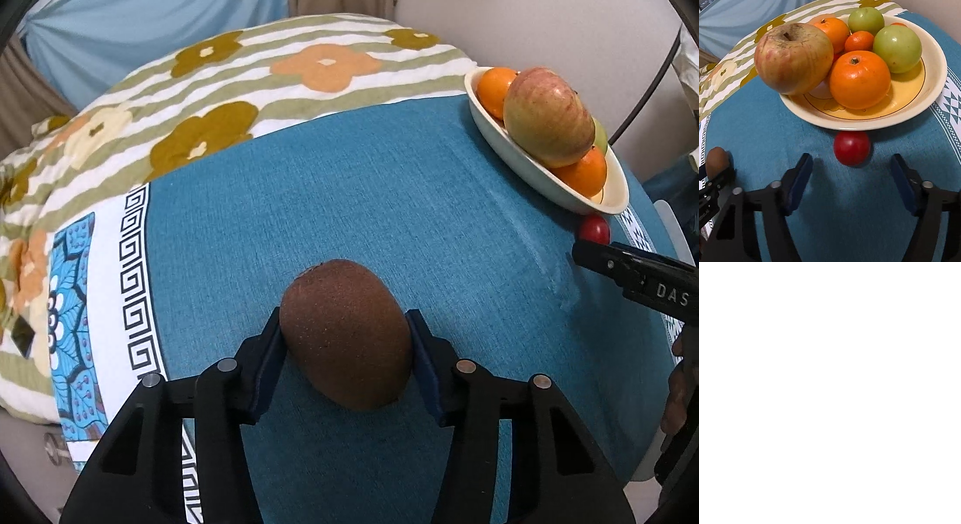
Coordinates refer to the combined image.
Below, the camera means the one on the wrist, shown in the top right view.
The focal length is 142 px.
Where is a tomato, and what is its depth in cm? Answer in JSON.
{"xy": [852, 148], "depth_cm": 10.8}
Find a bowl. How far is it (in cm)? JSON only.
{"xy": [931, 98], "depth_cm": 10.3}
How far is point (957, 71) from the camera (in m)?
0.147
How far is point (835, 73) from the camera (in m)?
0.114
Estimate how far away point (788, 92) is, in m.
0.109
